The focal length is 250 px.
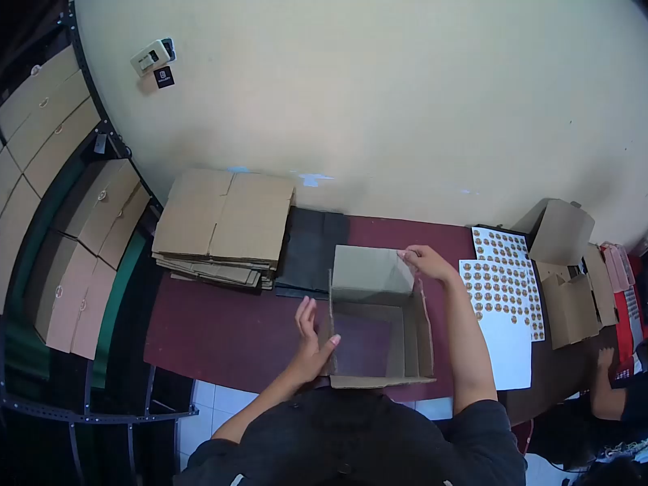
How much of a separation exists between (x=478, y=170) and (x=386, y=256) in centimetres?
49.3

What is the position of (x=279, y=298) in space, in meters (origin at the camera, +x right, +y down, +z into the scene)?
(-0.140, 0.172, 0.758)

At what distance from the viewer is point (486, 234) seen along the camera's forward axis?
0.86 metres

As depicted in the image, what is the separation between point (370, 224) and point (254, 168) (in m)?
0.46

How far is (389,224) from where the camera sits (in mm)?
910

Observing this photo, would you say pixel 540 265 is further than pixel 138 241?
No

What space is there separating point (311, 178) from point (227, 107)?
0.41 m

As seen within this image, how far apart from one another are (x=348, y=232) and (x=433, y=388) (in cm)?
60.1

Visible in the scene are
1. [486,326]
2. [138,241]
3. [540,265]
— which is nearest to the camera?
[486,326]

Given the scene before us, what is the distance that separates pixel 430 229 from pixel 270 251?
2.036ft

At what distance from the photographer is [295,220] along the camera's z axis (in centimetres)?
85.8

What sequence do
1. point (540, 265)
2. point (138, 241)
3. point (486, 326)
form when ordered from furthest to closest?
point (138, 241) → point (540, 265) → point (486, 326)

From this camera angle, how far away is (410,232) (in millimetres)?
897

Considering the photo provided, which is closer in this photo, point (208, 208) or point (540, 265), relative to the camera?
point (208, 208)

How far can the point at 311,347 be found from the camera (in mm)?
417

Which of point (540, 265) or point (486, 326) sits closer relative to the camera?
point (486, 326)

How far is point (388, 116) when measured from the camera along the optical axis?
26.93 inches

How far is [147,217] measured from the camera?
98.7cm

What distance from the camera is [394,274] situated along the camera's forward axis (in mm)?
557

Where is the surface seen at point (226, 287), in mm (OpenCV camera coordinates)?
(-307, 138, 725)

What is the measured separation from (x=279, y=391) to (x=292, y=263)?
17.72 inches

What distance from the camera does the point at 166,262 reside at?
0.71 m

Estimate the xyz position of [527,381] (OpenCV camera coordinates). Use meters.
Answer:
(0.683, 0.476, 0.527)
